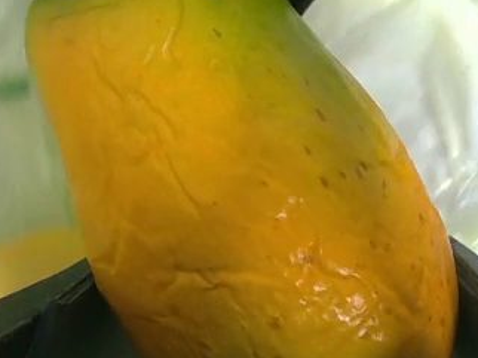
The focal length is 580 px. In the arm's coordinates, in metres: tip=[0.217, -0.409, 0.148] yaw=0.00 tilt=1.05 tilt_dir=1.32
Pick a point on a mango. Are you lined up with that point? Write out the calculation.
Mango: pixel (267, 245)
Where the gripper would land if it went straight down: (297, 245)
Offset right in the image: about -0.027 m
Offset up in the image: about 0.000 m
Image right, in the arm's axes = (cos(yaw), sin(yaw)) = (cos(0.00), sin(0.00)) = (1.000, 0.000)
Image up, in the arm's axes = (-sin(yaw), cos(yaw)) = (0.000, 1.000)
Move = offset right * image right + offset up * image up = -0.027 * (1.000, 0.000) + 0.000 * (0.000, 1.000) = (-0.027, 0.000) m
New position = tip + move = (0.217, -0.409) + (-0.027, 0.000) = (0.190, -0.409) m
Length of the move = sqrt((-0.027)^2 + 0.000^2) = 0.027 m
Lined up (within 0.02 m)? 0.027 >= 0.02, so no
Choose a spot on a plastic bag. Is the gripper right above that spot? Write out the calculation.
Plastic bag: pixel (446, 23)
Where the gripper would land if it went straight down: (297, 245)
Offset right in the image: about 0.037 m
Offset up in the image: about 0.061 m
Image right, in the arm's axes = (cos(yaw), sin(yaw)) = (cos(0.00), sin(0.00)) = (1.000, 0.000)
Image up, in the arm's axes = (-sin(yaw), cos(yaw)) = (0.000, 1.000)
Move = offset right * image right + offset up * image up = 0.037 * (1.000, 0.000) + 0.061 * (0.000, 1.000) = (0.037, 0.061) m
New position = tip + move = (0.217, -0.409) + (0.037, 0.061) = (0.254, -0.348) m
Length of the move = sqrt(0.037^2 + 0.061^2) = 0.071 m
Lined up (within 0.02 m)? 0.071 >= 0.02, so no
